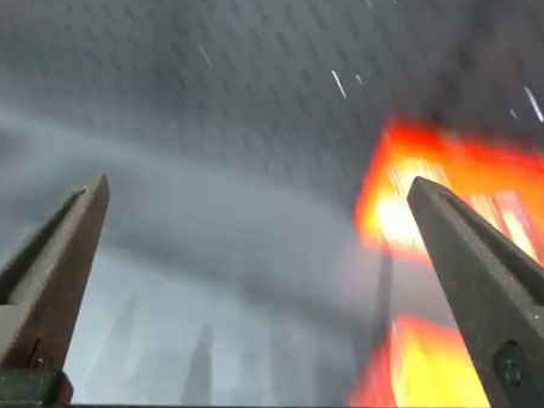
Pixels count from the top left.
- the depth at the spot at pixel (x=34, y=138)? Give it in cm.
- approximately 45.6cm
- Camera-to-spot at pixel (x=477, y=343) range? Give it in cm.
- approximately 9.6cm
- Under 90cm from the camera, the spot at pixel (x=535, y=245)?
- yes
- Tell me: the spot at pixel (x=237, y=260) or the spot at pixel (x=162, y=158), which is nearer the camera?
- the spot at pixel (x=237, y=260)
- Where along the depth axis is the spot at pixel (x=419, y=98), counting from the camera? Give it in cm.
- approximately 39.0cm
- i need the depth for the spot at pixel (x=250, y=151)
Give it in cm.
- approximately 44.7cm
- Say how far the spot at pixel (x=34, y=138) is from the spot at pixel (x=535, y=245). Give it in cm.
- approximately 55.2cm
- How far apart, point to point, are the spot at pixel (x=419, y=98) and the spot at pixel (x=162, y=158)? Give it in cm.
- approximately 28.2cm
